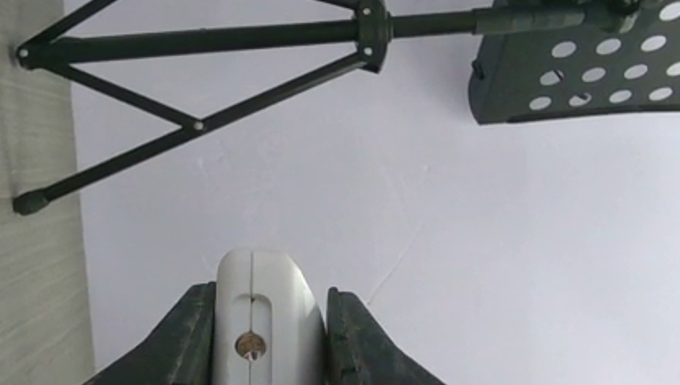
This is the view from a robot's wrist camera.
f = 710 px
At what distance from the camera does the spot at (515, 82) appear?
[a] 0.428 m
[b] 0.144 m
[c] 0.248 m
[d] 0.737 m

d

Of the spot at (36, 130) and the spot at (122, 276), which is a longer way from the camera?
[a] the spot at (36, 130)
[b] the spot at (122, 276)

b

What's the depth to the spot at (290, 4)?
[a] 0.508 m
[b] 0.777 m

b

Not the pixel distance, the real one: how far is the spot at (217, 13) from the spot at (122, 276)?
[a] 0.535 m
[b] 0.177 m
[c] 0.308 m
[d] 0.102 m

c

What's the camera depth reading for the spot at (453, 349)?
[a] 1.530 m
[b] 0.821 m

b

How far back from the lens is the spot at (197, 79)?
[a] 0.361 m
[b] 0.527 m
[c] 0.247 m
[d] 0.769 m

d

Kindly provide the distance between the spot at (197, 79) and the spot at (290, 4).
[a] 0.268 m
[b] 0.064 m
[c] 0.131 m

c

